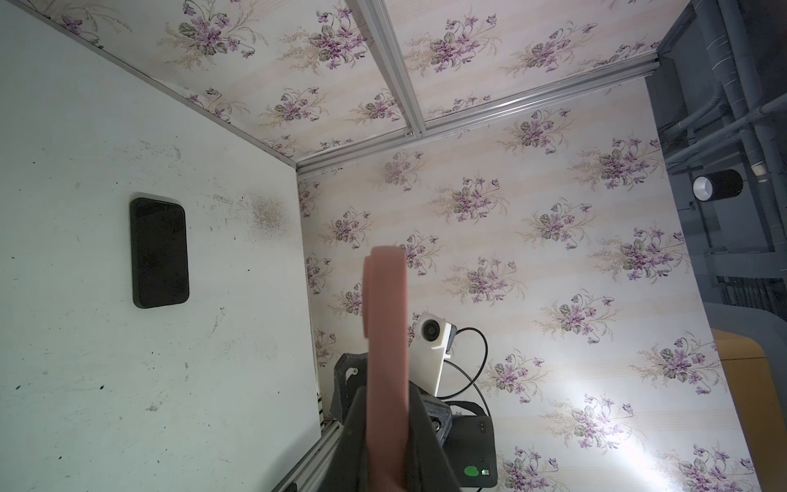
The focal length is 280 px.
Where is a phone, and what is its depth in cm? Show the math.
Position in the image: (160, 257)
Edge pixels: (156, 200), (161, 305)
Size in the image = sqrt((161 - 156)**2 + (305 - 200)**2) = 105 px
Actual size ~ 15.0 cm
Depth = focal length * actual size / size in the image = 280 * 15.0 / 105 = 40.0 cm
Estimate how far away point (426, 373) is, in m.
0.305
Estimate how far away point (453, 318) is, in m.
0.763
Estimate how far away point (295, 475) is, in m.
0.617
